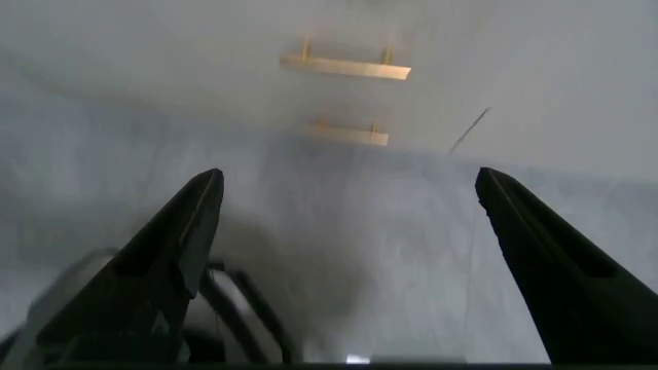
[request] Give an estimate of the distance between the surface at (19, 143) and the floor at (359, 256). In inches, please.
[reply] Roughly 36.4in in a straight line.
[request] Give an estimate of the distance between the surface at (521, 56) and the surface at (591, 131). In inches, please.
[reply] Roughly 9.1in in a straight line.
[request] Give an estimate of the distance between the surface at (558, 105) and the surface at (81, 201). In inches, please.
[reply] Roughly 38.9in in a straight line.
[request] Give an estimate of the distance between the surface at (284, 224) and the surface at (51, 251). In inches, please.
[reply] Roughly 22.0in in a straight line.
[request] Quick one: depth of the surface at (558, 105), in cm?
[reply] Around 42.4cm.
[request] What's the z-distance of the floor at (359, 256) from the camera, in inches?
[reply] Around 29.6in.
